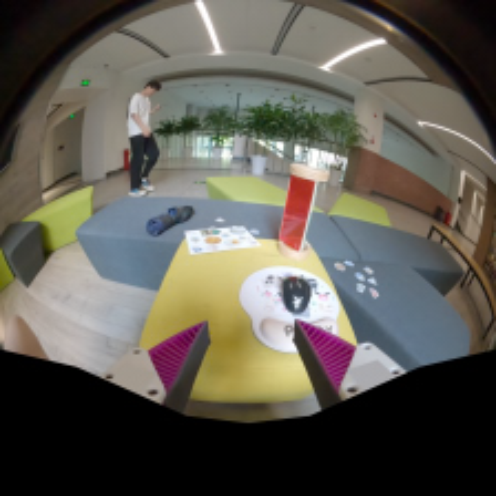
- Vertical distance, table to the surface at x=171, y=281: 0.0 in
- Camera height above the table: 12.1 in
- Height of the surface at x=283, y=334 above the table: 0.9 in
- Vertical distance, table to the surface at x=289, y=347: 0.6 in
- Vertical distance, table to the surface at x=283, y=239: 1.3 in
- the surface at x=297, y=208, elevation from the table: 5.5 in
